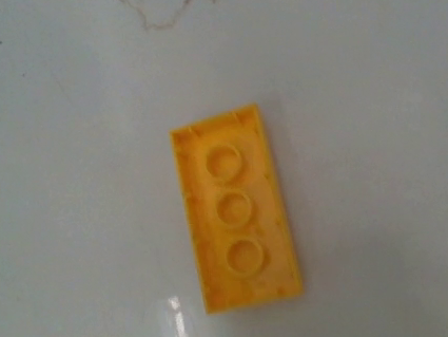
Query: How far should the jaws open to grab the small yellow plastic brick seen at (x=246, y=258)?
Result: roughly 31 mm
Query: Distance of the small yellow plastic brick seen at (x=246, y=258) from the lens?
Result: roughly 134 mm
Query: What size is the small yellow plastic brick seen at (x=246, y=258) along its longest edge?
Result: roughly 63 mm
